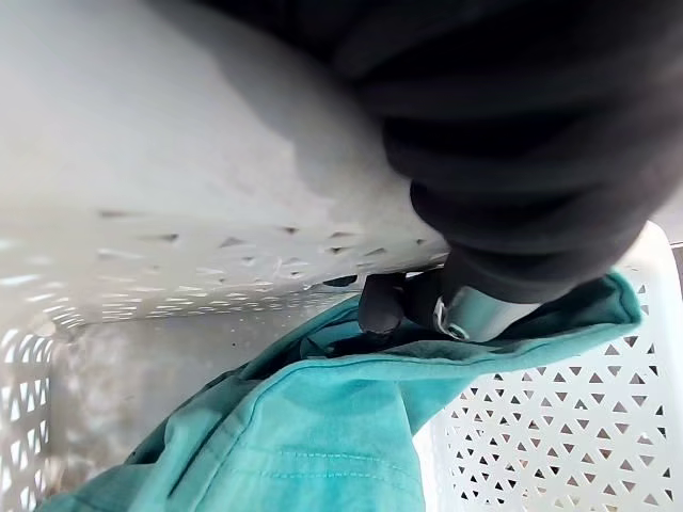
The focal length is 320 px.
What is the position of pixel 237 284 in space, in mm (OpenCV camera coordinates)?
(-49, 8, 139)

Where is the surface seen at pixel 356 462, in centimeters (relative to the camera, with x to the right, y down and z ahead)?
(0.3, 7.8, 12.9)

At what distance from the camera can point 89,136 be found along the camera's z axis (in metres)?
0.047

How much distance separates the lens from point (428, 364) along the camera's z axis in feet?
0.390

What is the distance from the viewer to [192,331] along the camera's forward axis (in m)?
0.220

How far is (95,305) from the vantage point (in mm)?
144

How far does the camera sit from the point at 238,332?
232 millimetres

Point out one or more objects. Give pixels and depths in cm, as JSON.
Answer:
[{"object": "teal cloth", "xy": [321, 428], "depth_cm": 12.7}]

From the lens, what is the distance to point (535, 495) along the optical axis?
221 millimetres

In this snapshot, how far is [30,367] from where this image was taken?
15.7 cm

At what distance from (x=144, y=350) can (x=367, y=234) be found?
0.605ft

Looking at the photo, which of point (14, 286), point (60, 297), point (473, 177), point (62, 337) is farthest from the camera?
point (62, 337)

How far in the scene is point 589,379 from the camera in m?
0.197

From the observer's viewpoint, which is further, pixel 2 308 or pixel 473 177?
pixel 2 308

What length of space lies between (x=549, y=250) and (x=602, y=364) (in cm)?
17.1

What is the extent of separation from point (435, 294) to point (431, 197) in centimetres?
5.7

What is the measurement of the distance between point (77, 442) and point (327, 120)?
238 mm

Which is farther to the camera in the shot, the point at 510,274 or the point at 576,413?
the point at 576,413
